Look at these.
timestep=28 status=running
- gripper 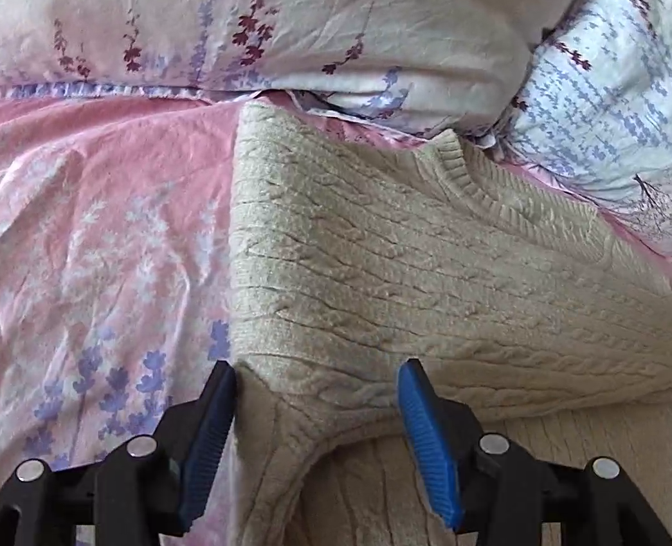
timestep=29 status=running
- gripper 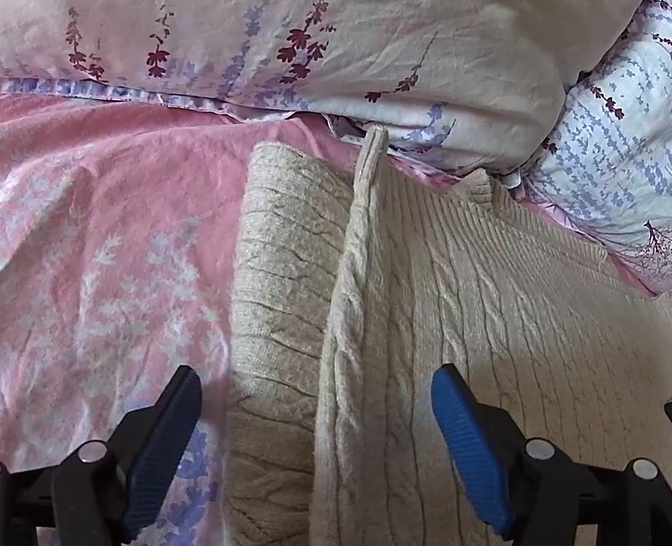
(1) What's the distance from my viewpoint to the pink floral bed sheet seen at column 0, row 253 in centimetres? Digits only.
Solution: 10.6
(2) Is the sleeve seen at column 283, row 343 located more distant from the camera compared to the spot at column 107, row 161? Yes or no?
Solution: No.
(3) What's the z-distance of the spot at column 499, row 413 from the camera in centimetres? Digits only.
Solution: 9.0
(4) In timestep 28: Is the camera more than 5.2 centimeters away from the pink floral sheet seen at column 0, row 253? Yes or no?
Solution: Yes.
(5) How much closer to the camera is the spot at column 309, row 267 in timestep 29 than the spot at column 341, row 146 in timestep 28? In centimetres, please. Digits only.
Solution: 5.1
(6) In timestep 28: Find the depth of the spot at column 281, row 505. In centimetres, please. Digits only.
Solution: 9.4
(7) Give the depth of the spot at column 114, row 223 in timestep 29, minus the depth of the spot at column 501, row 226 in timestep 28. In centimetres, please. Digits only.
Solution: -10.4
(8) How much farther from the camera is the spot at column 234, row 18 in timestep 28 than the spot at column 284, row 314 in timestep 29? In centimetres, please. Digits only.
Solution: 3.5
